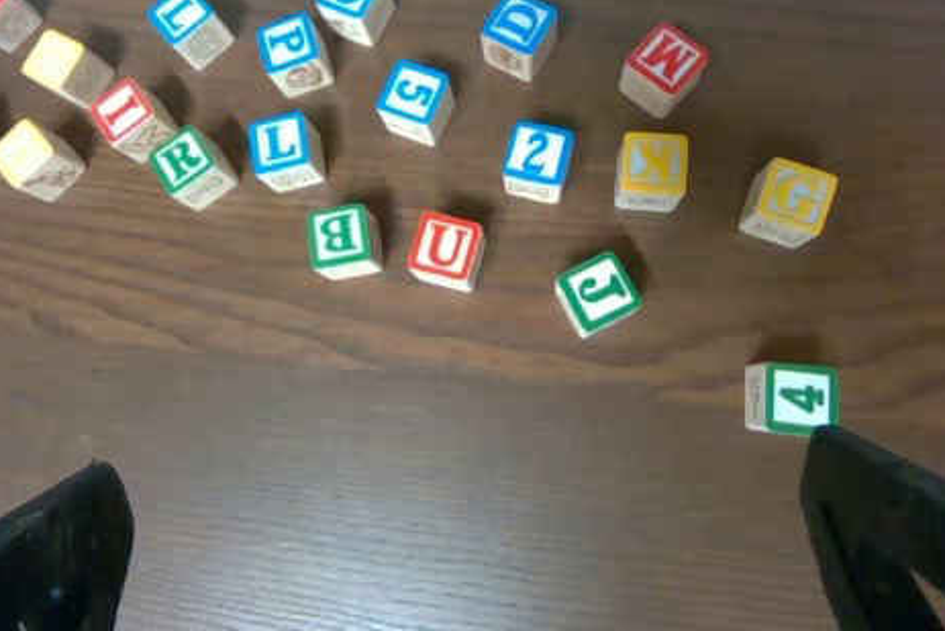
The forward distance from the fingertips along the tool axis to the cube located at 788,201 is 8.7 inches.
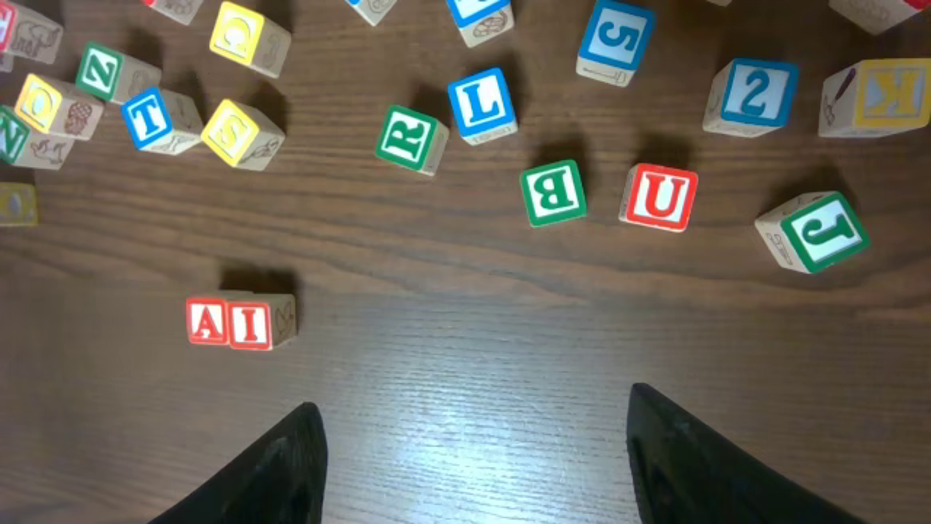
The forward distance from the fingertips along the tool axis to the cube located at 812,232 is 5.5 inches.
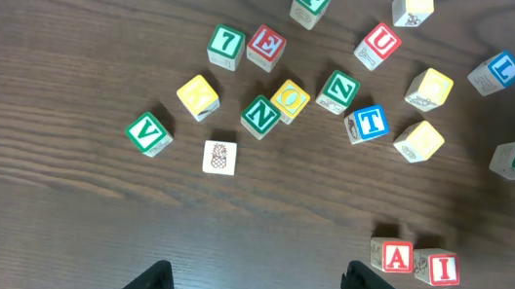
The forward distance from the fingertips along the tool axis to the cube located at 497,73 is 10.5 inches.
